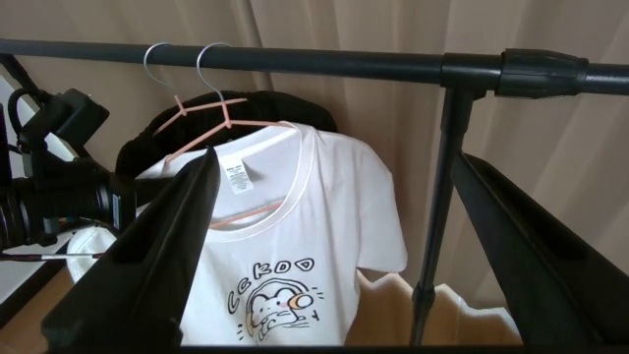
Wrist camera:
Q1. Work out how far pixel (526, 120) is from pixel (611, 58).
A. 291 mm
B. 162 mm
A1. B.

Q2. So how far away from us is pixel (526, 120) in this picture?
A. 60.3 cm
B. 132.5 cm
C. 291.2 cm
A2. A.

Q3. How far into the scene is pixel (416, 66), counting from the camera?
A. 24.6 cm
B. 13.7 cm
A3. A.

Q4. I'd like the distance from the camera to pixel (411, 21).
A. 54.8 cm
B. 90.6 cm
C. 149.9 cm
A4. A.

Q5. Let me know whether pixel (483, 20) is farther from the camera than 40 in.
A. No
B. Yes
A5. A.

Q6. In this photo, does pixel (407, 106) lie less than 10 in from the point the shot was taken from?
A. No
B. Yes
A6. A.

